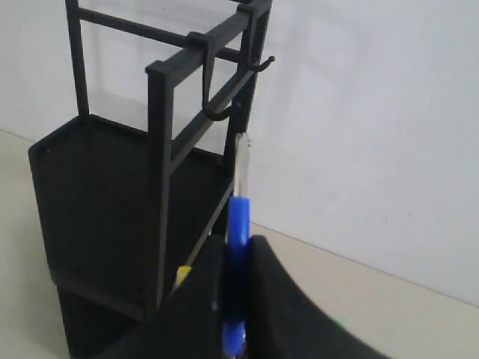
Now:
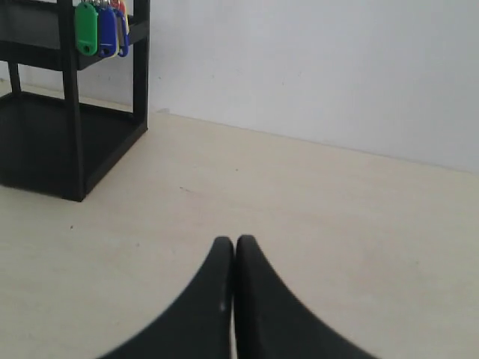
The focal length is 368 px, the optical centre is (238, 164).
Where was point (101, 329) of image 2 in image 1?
out of view
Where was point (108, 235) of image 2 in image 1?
out of view
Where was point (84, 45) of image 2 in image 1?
hidden
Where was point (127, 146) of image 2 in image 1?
hidden
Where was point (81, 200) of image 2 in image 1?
out of view
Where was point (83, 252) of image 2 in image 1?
out of view
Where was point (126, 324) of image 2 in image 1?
out of view
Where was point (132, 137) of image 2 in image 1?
hidden
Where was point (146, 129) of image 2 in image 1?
hidden
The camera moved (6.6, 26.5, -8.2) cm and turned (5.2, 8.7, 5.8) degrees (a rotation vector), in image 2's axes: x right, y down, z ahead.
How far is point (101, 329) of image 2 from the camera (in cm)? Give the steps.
Same point in image 1: out of view, so can't triangulate
Depth: about 30.9 cm
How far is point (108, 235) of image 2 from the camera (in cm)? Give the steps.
Same point in image 1: out of view, so can't triangulate
Depth: about 40.6 cm
